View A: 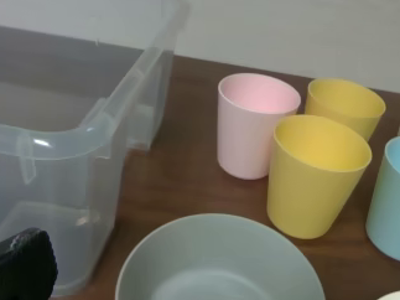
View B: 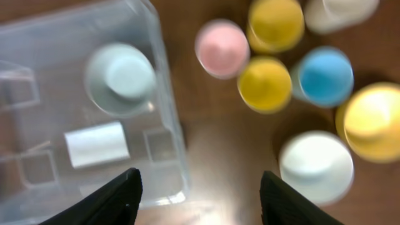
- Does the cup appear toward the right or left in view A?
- right
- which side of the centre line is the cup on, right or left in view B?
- right
